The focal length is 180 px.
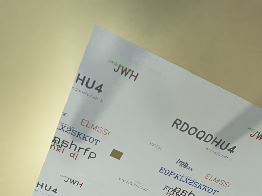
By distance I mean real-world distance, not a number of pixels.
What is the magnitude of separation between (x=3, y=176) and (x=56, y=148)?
6.2 centimetres

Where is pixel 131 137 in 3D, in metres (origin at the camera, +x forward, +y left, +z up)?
(0.134, -0.001, -0.030)

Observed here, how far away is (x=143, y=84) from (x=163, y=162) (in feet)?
0.220

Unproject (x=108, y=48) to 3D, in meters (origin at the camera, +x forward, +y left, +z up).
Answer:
(0.111, 0.014, 0.031)

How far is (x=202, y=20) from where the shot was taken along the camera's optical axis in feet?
0.337

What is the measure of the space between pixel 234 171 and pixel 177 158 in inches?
1.84

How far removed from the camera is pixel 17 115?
133mm

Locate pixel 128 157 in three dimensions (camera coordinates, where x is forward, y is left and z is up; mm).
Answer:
(141, 2, -48)

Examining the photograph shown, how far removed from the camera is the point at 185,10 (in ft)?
0.333

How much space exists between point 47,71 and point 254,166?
6.65 inches

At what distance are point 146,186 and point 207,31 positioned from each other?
0.128 meters

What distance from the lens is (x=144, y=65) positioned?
114 mm

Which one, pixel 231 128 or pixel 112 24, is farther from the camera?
pixel 231 128

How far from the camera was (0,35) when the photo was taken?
112mm

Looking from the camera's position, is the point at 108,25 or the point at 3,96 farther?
the point at 3,96

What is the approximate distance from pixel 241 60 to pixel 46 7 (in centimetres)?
12.3

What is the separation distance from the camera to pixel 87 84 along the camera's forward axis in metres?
0.121

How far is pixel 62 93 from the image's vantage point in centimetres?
12.4

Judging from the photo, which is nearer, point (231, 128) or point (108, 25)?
point (108, 25)

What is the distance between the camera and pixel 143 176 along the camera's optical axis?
0.483 feet

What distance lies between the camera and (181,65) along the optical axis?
4.44 inches
